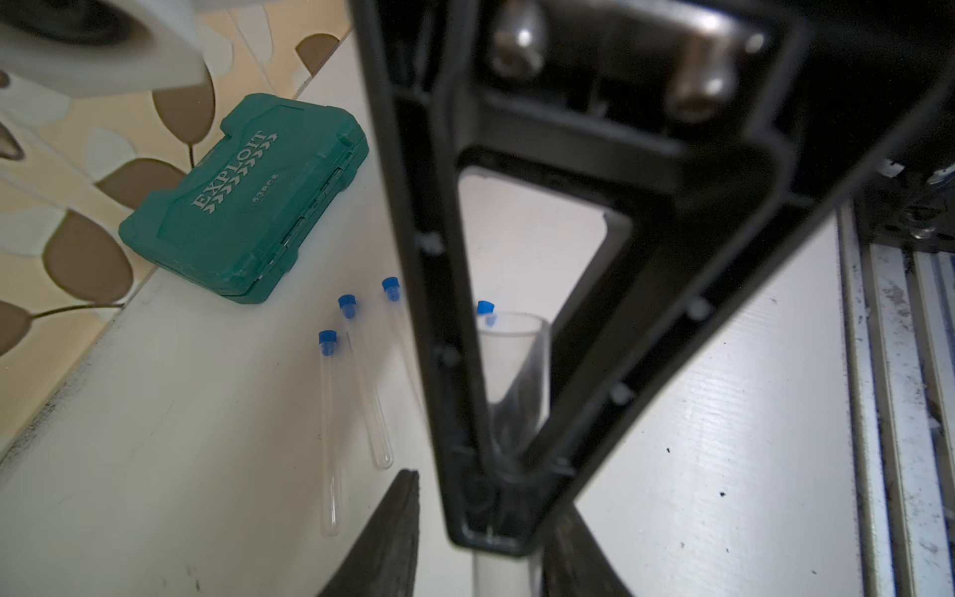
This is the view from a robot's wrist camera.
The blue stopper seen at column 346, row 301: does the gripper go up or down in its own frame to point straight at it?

In the tool frame, the vertical direction toward the blue stopper seen at column 346, row 301 is down.

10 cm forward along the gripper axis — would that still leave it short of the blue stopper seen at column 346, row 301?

Yes

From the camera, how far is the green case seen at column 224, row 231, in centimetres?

The image puts the green case seen at column 224, row 231 at a depth of 34.2 cm.

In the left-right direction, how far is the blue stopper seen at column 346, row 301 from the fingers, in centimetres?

The left/right gap between the gripper fingers and the blue stopper seen at column 346, row 301 measures 13.0 cm left.

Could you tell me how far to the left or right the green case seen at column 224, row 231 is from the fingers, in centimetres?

The lateral move that lines the hand up with the green case seen at column 224, row 231 is 25.9 cm left.

